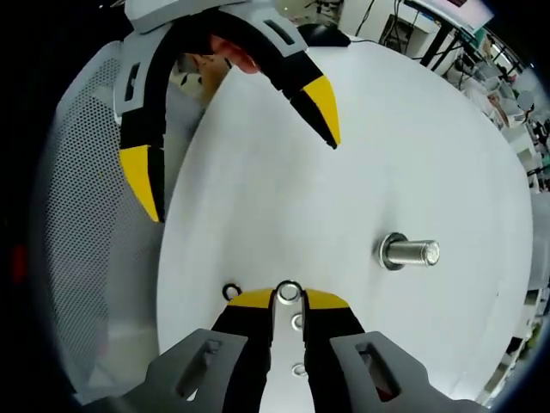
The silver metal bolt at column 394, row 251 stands 68 millimeters high.
